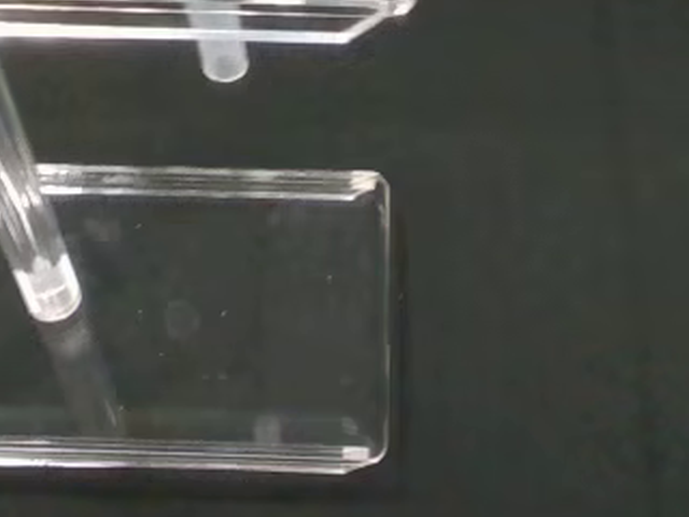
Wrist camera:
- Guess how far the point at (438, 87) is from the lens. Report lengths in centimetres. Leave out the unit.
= 43
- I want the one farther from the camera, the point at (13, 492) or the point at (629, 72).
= point at (629, 72)
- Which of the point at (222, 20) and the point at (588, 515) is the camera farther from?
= point at (588, 515)
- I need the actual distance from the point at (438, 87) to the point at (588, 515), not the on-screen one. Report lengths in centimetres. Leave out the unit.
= 15
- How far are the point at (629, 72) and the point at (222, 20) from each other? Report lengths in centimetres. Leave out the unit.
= 25
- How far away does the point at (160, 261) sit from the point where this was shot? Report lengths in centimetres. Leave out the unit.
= 40
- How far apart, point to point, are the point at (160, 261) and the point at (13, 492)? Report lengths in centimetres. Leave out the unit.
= 8
